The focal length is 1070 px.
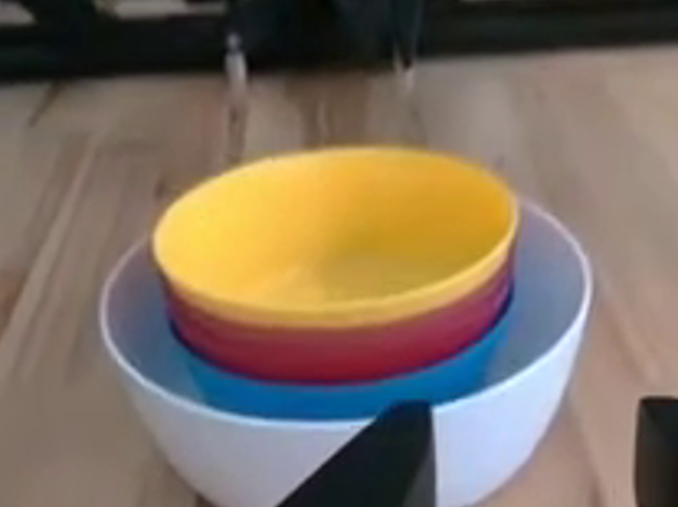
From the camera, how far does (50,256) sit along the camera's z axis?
0.504m

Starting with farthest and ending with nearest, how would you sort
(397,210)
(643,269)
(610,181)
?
(610,181)
(643,269)
(397,210)

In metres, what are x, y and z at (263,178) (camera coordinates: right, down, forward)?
(-0.026, -0.028, 0.395)

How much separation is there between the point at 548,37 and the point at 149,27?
26.7 centimetres

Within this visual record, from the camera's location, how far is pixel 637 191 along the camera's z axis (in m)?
0.526

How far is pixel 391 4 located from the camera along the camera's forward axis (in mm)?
504

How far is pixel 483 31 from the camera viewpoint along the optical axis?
71.9 cm

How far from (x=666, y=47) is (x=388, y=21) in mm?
287

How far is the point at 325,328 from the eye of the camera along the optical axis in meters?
0.305

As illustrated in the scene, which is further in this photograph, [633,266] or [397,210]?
[633,266]

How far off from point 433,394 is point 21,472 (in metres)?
0.149

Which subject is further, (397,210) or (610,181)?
(610,181)

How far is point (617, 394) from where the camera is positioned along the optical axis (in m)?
0.384

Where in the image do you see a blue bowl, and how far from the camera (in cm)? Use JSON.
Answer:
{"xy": [322, 400], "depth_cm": 31.3}

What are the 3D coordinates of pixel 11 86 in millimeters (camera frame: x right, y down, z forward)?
(-209, -108, 709)

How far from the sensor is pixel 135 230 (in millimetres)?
521

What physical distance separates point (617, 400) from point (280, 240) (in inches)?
5.38

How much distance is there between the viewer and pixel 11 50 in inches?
28.08
